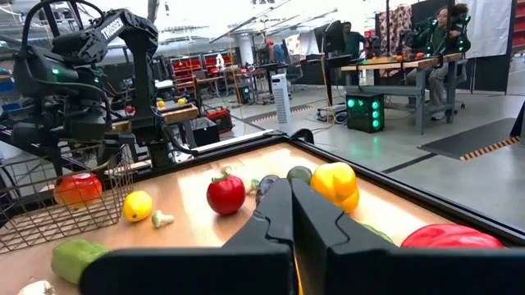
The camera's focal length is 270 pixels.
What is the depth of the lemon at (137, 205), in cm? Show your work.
Physical span: about 5.5 cm
Edges: (137, 191), (137, 220)
Span in the image = 220 - 191 = 29 px
Depth = focal length * physical span / span in the image = 270 * 5.5 / 29 = 51.2 cm
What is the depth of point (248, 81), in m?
5.531
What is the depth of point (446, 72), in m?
3.267
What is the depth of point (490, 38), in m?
3.462
